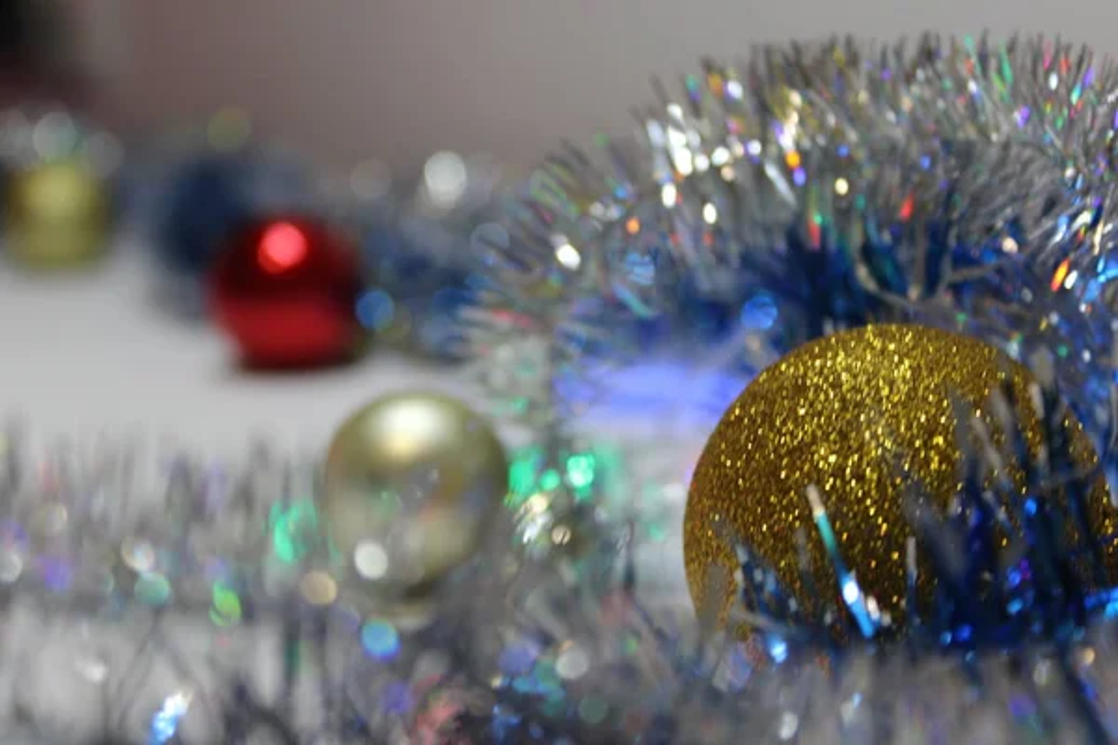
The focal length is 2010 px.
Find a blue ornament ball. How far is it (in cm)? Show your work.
Location: (220, 203)
Edge pixels: (153, 243), (293, 162)
Span in pixels = √((293 − 153)² + (243 − 162)²) = 162 px
True span ≈ 4.8 cm
Depth = focal length × true span ÷ span in pixels = 2010 × 4.8 ÷ 162 = 59.6 cm
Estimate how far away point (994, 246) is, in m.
0.313
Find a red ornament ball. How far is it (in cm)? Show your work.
Location: (289, 293)
Edge pixels: (235, 233), (345, 360)
Span in pixels = √((345 − 235)² + (360 − 233)²) = 168 px
True span ≈ 4.5 cm
Depth = focal length × true span ÷ span in pixels = 2010 × 4.5 ÷ 168 = 53.8 cm
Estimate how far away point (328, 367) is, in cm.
54.5
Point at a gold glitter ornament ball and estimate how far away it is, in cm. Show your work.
Location: (848, 460)
Edge pixels: (684, 539), (1027, 375)
Span in pixels = √((1027 − 684)² + (539 − 375)²) = 380 px
True span ≈ 5.5 cm
Depth = focal length × true span ÷ span in pixels = 2010 × 5.5 ÷ 380 = 29.1 cm
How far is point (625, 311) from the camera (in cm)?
34.3
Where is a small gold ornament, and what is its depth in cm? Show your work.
Location: (410, 490)
Edge pixels: (371, 595), (448, 397)
Span in pixels = √((448 − 371)² + (595 − 397)²) = 212 px
True span ≈ 3.9 cm
Depth = focal length × true span ÷ span in pixels = 2010 × 3.9 ÷ 212 = 37.0 cm
